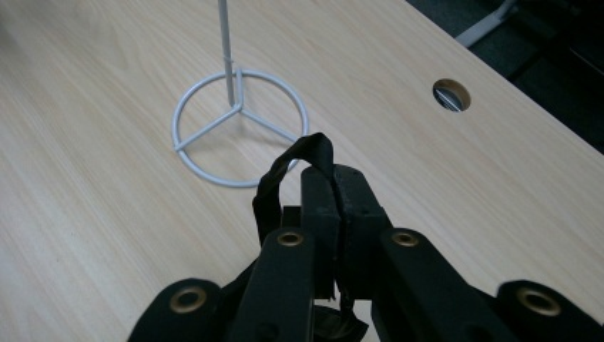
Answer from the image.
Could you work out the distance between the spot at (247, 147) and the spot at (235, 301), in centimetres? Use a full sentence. The direct distance between the spot at (247, 147) and the spot at (235, 301) works out to 25.3 centimetres.
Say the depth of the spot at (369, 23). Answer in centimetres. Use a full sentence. From where the picture was taken, the spot at (369, 23) is about 41.1 centimetres away.
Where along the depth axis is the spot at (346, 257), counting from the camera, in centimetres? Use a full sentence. The range from the camera to the spot at (346, 257) is 8.1 centimetres.
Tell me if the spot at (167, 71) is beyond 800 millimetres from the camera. No
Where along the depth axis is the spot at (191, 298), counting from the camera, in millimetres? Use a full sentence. The distance from the camera to the spot at (191, 298) is 61 millimetres.
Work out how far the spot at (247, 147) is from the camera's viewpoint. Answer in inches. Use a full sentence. In this image, the depth of the spot at (247, 147) is roughly 12.2 inches.
